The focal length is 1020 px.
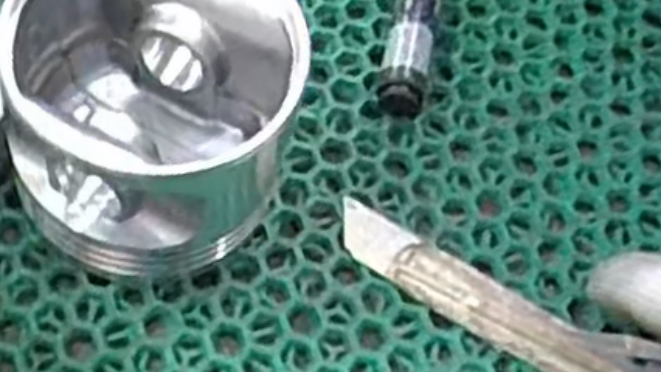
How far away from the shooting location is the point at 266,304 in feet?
1.006

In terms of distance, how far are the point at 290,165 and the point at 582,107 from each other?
0.104m

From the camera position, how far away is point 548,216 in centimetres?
34.0

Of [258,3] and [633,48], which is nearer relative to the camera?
[258,3]

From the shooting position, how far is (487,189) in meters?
0.341

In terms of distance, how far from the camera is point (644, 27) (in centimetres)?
38.8

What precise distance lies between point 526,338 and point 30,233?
0.153 metres

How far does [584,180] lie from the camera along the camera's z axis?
1.144ft

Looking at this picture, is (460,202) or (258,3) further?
(460,202)

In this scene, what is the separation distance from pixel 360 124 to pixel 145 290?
0.093 metres

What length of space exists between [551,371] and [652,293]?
0.038m

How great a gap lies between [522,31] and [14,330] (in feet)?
0.671

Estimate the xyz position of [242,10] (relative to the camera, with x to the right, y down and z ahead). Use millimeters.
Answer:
(-24, -48, 283)

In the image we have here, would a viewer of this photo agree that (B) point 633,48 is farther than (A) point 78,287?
Yes

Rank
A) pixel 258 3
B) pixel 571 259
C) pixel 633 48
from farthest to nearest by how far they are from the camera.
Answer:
pixel 633 48 > pixel 571 259 > pixel 258 3

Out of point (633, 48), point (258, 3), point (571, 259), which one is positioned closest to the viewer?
point (258, 3)

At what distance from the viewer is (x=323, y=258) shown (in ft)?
1.044

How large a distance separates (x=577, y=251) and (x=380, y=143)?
2.79 inches

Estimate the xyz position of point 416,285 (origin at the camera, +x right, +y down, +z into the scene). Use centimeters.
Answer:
(2.6, 3.1, 31.7)

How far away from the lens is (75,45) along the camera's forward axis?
30.6 centimetres

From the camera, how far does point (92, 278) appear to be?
0.299 m

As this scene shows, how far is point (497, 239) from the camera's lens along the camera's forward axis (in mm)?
334

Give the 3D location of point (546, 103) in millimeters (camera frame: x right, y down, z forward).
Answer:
(72, -28, 362)
